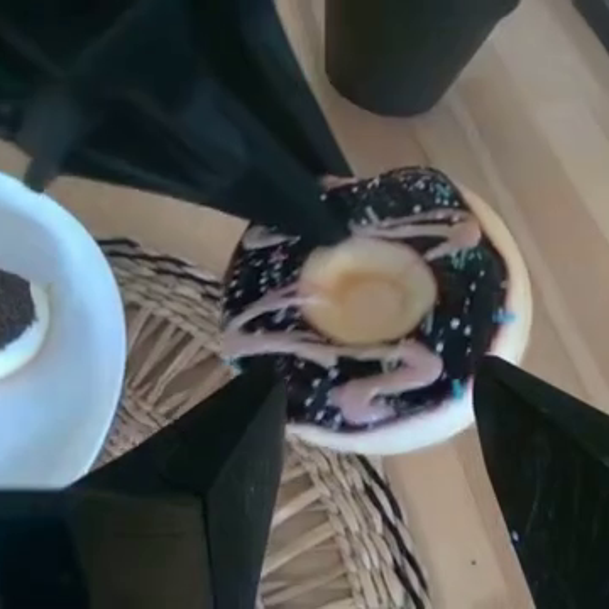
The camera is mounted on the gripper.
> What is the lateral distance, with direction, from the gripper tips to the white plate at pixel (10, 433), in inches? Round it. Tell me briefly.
Best guess: 5 inches to the left.
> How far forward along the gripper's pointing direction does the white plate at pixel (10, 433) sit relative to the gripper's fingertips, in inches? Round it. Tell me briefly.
Around 3 inches to go.
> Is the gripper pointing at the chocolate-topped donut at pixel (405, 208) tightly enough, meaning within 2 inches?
yes
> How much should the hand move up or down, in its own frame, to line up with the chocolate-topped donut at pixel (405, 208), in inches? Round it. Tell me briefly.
The gripper should go 1 inch up.
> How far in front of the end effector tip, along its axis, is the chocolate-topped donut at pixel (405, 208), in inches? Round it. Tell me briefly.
Approximately 2 inches.
